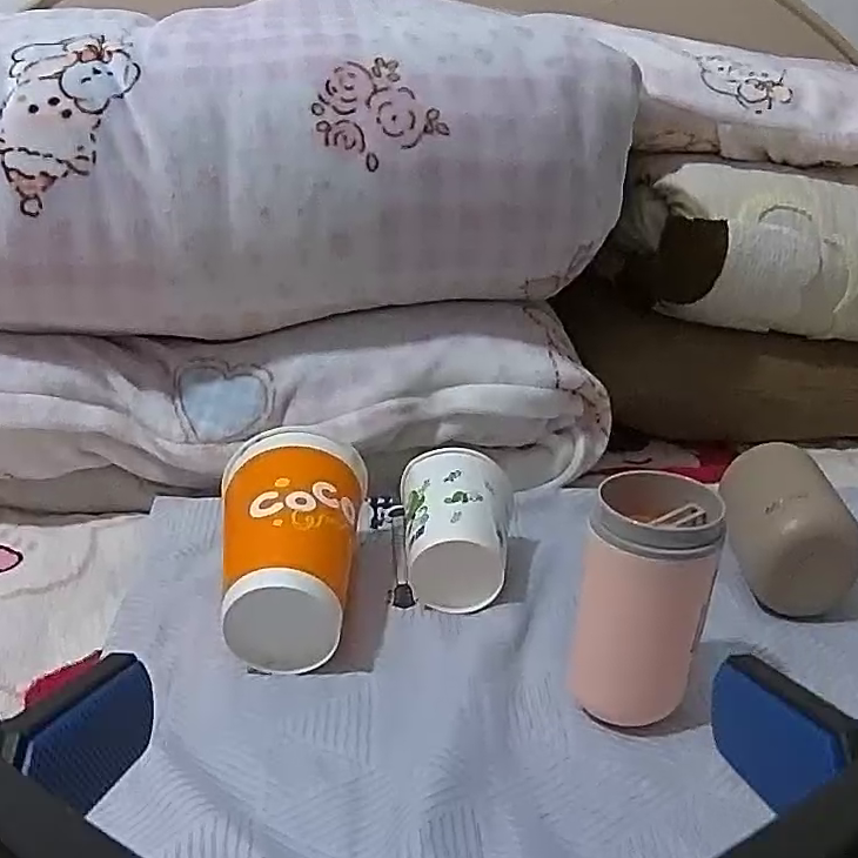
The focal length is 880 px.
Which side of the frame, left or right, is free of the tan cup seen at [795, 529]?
left

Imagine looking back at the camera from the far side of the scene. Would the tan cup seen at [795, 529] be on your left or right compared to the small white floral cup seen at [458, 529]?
left

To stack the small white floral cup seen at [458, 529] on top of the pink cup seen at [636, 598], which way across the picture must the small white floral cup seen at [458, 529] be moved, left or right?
right

